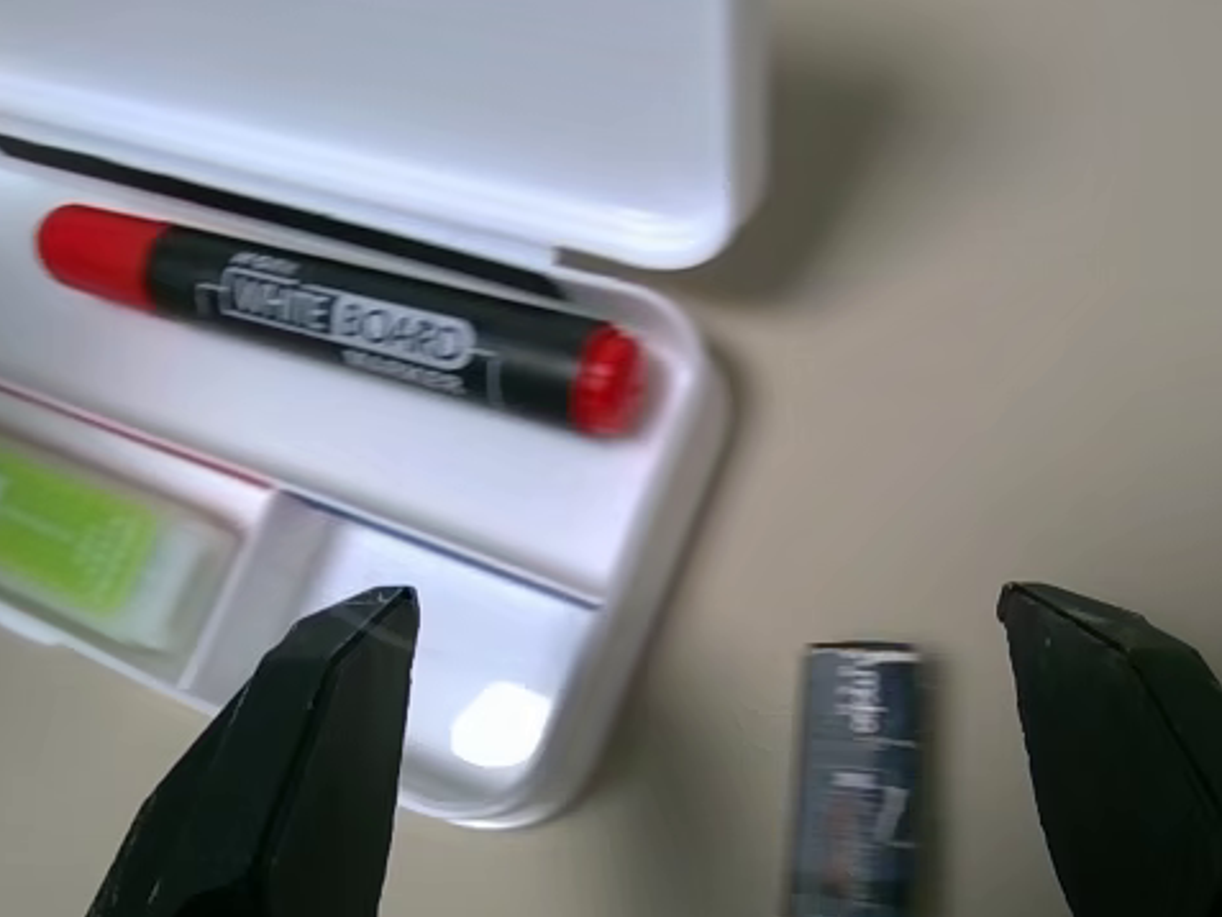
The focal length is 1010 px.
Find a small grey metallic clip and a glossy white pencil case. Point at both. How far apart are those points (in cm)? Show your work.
Small grey metallic clip: pixel (862, 800), depth ≈ 13.4 cm
Glossy white pencil case: pixel (675, 503), depth ≈ 15.8 cm
Gap in the image plane ≈ 4.7 cm
Depth gap = 15.8 − 13.4 = 2.4 cm
Straight-line distance = √(gap in the image plane² + depth gap²) = √(4.7² + 2.4²) = 5.3 cm
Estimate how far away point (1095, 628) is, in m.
0.100
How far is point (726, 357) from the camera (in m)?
0.169
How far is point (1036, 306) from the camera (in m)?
0.158
